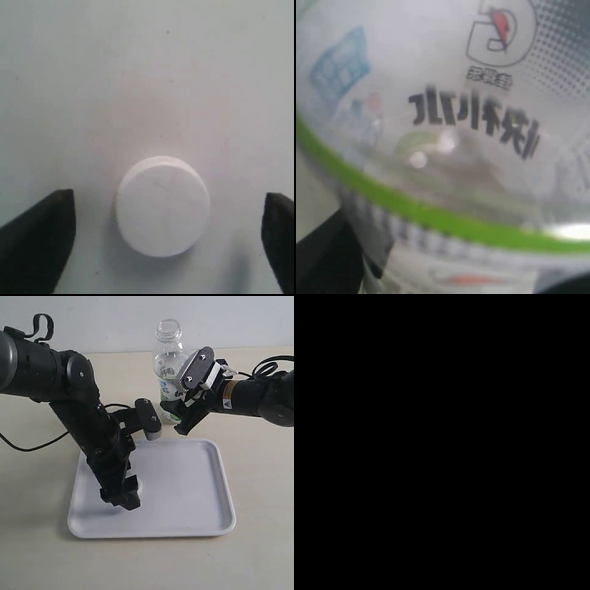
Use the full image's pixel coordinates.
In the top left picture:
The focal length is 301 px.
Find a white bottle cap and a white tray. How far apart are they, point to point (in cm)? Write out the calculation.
White bottle cap: at (163, 208), depth ≈ 12.3 cm
White tray: at (159, 73), depth ≈ 12.8 cm
Difference across the image ≈ 5.6 cm
Depth difference = 12.8 − 12.3 = 0.5 cm
Distance = √(difference across the image² + depth difference²) = √(5.6² + 0.5²) = 5.6 cm
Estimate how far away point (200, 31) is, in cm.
12.9
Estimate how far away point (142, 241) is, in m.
0.122
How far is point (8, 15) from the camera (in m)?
0.120
